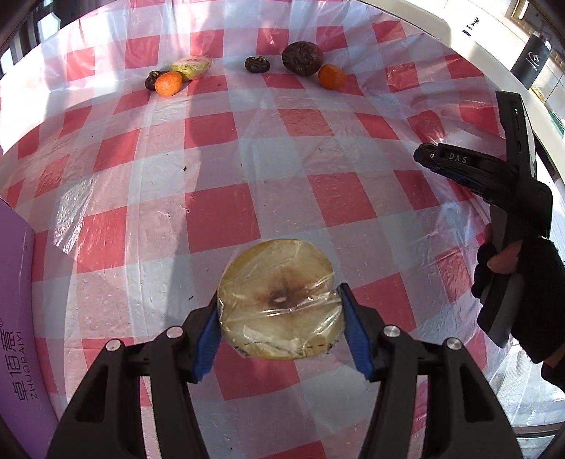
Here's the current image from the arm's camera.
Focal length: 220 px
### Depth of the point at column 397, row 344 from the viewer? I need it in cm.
Depth: 6.6 centimetres.

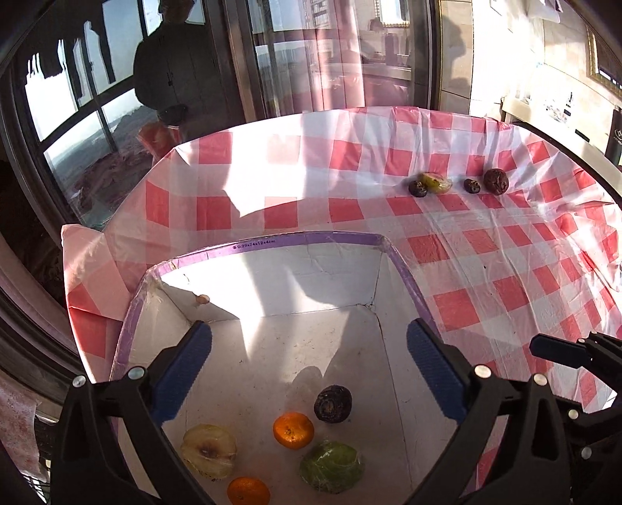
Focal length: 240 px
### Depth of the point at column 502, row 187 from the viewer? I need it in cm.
Depth: 39.2 centimetres.

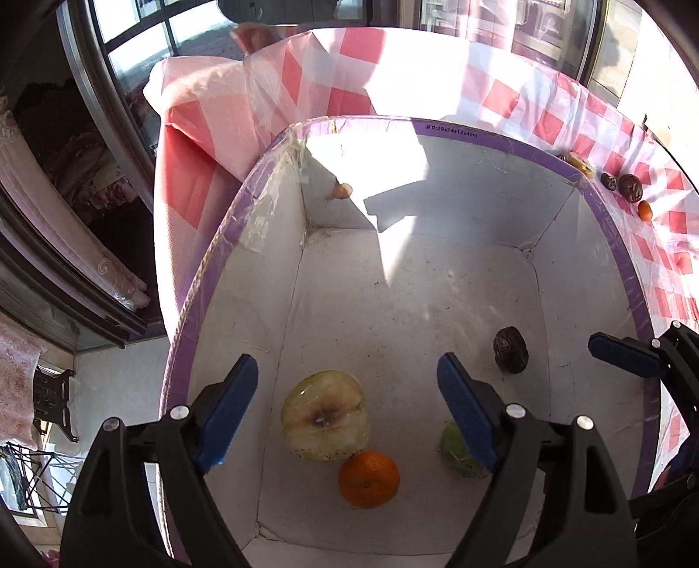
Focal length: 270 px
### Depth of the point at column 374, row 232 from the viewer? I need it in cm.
Depth: 25.8 centimetres.

